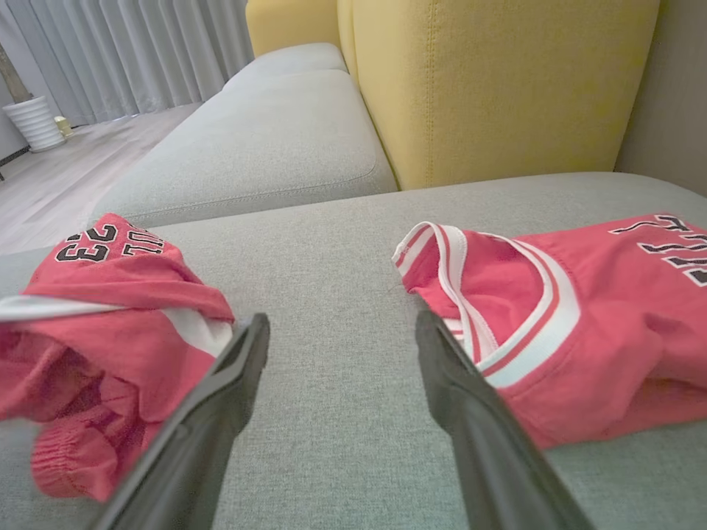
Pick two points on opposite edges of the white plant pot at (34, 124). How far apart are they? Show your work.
True size ≈ 27.0 cm
Edges: (20, 131), (52, 116)
Size in the image = √((52 - 20)² + (131 - 116)²) = 35 px
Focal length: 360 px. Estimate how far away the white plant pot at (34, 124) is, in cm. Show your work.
Depth = focal length × true size / size in the image = 360 × 27.0 / 35 = 277.7 cm
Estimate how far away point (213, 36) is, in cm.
313.1
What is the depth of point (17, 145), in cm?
281.0
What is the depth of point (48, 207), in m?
1.75
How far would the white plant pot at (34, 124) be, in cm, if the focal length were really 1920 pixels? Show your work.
Depth = focal length × true size / size in the image = 1920 × 27.0 / 35 = 1481.1 cm
